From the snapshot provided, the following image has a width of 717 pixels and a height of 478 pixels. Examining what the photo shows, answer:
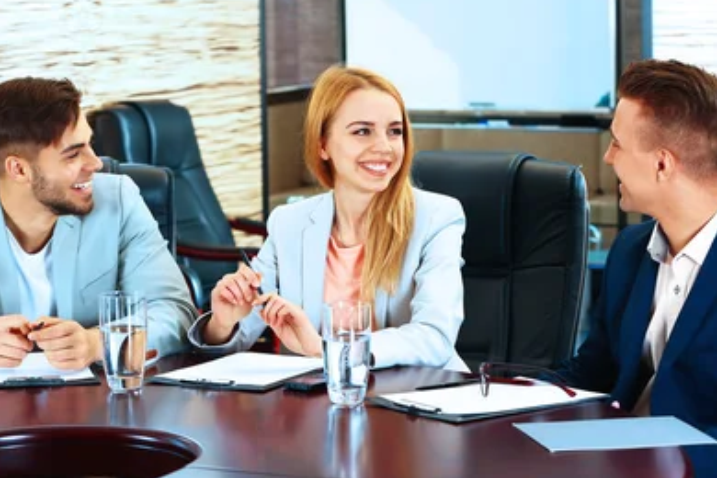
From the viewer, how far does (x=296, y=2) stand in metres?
7.45

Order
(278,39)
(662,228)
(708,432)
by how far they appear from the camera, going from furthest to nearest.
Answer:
(278,39) > (662,228) > (708,432)

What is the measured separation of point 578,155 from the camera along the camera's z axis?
20.6 feet

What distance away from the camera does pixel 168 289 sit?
3265 mm

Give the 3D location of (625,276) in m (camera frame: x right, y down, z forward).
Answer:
(0.51, 0.07, 2.93)

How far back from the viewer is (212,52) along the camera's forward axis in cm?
643

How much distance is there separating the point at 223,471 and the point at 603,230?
429cm

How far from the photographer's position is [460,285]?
3.22 meters

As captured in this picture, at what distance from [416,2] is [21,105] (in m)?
3.33

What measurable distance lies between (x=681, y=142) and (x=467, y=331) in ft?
3.21

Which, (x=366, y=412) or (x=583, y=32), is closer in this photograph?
(x=366, y=412)

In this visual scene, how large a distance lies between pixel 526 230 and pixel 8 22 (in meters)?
2.50

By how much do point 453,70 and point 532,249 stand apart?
291cm

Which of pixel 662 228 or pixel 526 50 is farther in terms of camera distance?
pixel 526 50

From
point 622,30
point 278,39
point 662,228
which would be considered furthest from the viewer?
point 278,39

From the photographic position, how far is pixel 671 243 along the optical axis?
2.80 m

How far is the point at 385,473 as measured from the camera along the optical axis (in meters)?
2.14

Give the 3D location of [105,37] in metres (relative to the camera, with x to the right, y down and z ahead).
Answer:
(-0.96, -0.76, 5.84)

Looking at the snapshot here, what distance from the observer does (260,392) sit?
8.74 feet

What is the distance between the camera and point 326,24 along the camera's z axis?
759 centimetres

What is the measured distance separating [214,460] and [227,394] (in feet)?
1.47

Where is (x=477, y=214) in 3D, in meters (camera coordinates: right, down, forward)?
(0.27, -0.06, 3.55)

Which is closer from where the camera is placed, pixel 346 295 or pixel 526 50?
pixel 346 295
